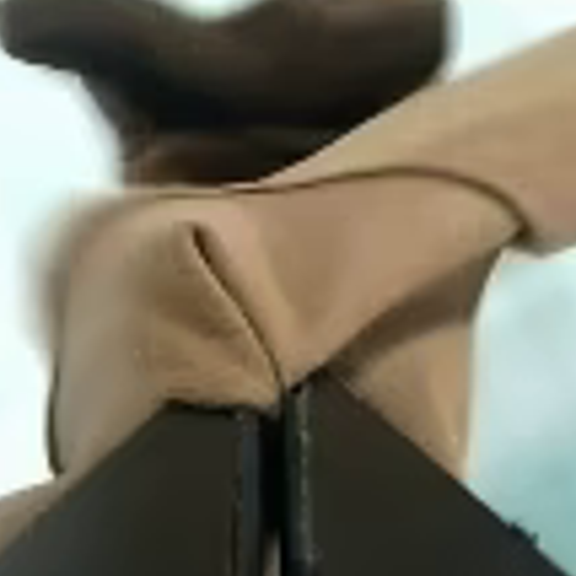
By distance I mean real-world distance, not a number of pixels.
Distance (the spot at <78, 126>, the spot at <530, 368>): 10.7 inches.
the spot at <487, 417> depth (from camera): 26.9 inches.
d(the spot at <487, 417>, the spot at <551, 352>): 2.2 inches.
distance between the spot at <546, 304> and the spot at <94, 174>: 10.2 inches.
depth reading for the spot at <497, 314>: 27.8 inches.
